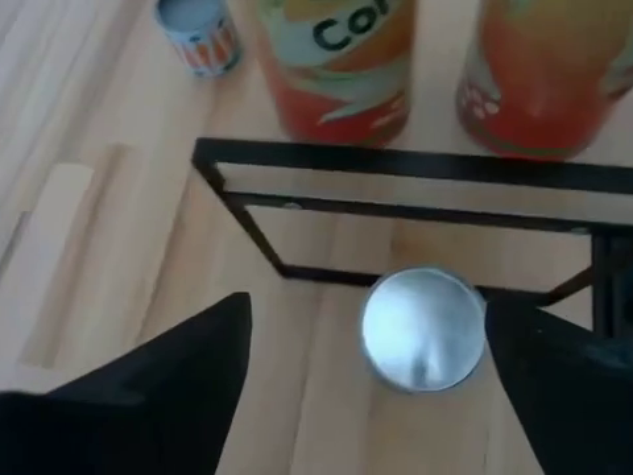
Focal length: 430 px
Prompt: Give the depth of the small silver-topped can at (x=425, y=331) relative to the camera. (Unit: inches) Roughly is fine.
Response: Looks like 9 inches.

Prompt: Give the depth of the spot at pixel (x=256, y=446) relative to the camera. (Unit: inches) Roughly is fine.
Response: Looks like 12 inches.

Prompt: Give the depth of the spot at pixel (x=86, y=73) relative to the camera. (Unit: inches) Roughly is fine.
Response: Looks like 17 inches.

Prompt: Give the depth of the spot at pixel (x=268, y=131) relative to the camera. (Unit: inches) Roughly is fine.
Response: Looks like 16 inches.

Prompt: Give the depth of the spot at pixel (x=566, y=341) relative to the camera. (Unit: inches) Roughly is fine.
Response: Looks like 3 inches.

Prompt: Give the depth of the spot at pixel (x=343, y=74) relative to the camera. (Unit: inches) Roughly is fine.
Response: Looks like 6 inches.

